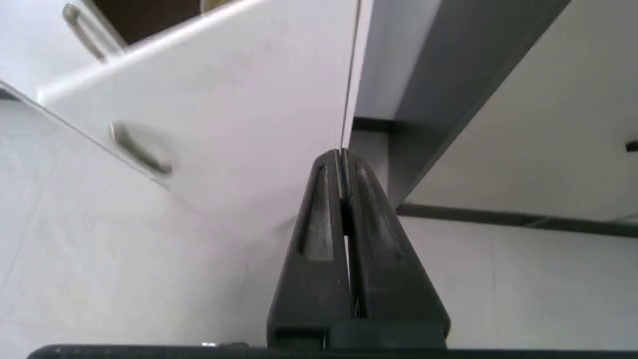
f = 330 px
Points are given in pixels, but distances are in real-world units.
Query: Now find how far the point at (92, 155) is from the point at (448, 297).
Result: Approximately 127.0 cm.
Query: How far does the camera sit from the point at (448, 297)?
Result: The depth is 104.3 cm.
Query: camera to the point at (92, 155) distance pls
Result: 109.1 cm, roughly.
